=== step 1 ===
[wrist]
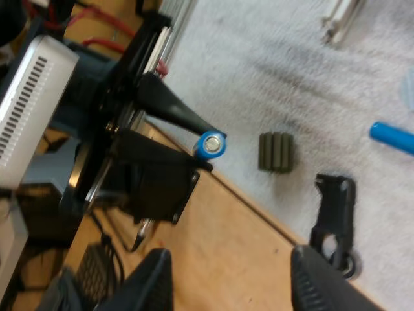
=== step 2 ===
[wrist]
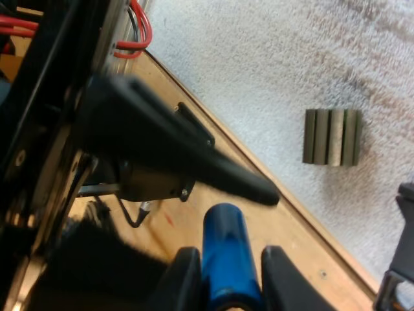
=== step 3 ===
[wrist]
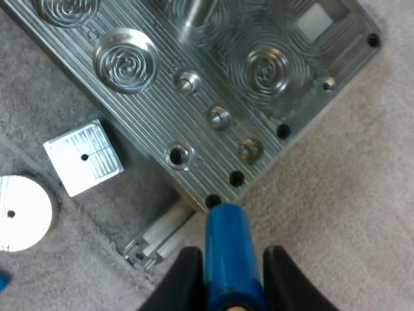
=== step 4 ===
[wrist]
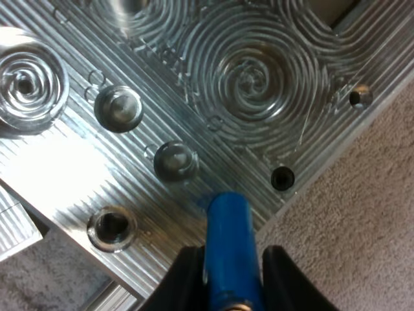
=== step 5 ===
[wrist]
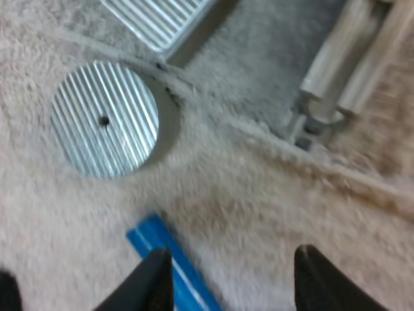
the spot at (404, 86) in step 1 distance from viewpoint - 38.3 centimeters.
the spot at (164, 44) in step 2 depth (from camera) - 49.2 centimeters.
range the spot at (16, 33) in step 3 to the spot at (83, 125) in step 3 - 8.7 centimeters.
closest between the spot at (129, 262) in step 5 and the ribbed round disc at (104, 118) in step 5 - The ribbed round disc at (104, 118) in step 5.
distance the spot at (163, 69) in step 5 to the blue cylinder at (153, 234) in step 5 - 7.8 centimeters.
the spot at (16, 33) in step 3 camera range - 28.6 centimeters.
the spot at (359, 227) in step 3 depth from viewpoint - 34.6 centimeters.
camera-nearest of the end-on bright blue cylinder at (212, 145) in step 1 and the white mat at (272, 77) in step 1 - The end-on bright blue cylinder.
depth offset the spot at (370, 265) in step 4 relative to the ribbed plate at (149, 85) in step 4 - 8.9 centimeters.
